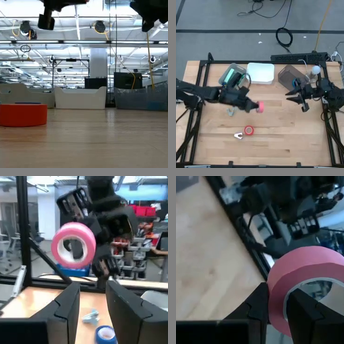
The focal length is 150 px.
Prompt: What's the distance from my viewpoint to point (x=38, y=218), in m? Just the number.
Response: 5.00

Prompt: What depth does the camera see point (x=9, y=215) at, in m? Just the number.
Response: 4.12

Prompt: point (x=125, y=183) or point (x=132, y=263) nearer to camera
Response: point (x=132, y=263)

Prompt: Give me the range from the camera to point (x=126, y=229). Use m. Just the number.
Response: 0.28

